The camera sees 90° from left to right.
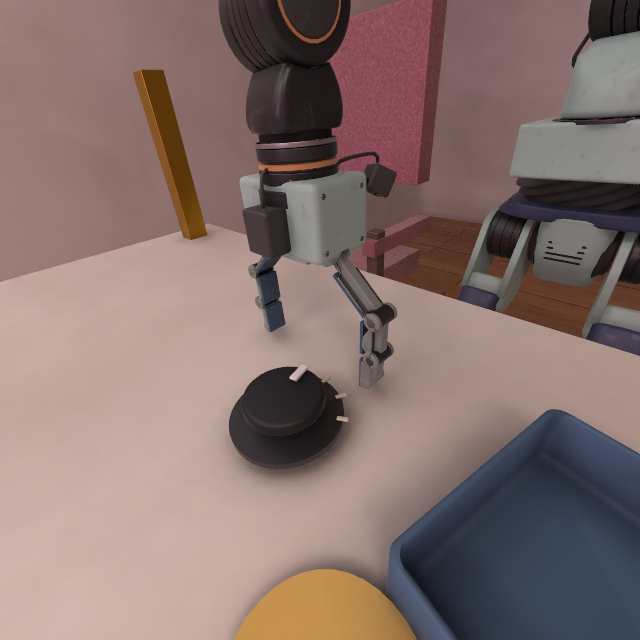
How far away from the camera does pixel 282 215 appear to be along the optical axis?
24.3 centimetres

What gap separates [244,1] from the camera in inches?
7.29

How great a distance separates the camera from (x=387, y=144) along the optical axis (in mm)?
1113

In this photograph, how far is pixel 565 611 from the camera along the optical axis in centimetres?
16.7

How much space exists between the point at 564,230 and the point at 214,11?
1973mm

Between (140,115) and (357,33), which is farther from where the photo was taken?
(140,115)

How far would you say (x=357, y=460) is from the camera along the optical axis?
0.254 metres

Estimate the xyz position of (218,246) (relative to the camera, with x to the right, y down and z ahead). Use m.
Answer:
(-0.228, -0.165, 0.723)

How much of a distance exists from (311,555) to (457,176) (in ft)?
12.059

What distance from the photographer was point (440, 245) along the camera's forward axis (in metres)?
2.831

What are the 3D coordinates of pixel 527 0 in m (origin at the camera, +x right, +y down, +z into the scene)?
(1.522, -2.344, 2.356)

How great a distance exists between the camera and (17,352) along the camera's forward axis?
420 mm

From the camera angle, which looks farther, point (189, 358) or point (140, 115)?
point (140, 115)

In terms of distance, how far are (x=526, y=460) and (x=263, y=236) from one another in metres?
0.254

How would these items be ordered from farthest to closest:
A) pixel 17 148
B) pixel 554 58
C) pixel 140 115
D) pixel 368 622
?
pixel 554 58, pixel 140 115, pixel 17 148, pixel 368 622

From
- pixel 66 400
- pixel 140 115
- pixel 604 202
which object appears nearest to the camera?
pixel 66 400

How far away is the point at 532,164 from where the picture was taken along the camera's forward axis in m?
0.528

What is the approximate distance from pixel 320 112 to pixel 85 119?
5.695ft

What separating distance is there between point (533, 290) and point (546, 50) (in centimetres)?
188.1

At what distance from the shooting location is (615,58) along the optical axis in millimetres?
435

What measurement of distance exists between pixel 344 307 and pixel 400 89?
92.0 centimetres

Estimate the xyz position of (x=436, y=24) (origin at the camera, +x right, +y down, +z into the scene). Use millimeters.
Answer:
(325, -823, 895)

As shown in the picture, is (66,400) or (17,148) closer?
(66,400)
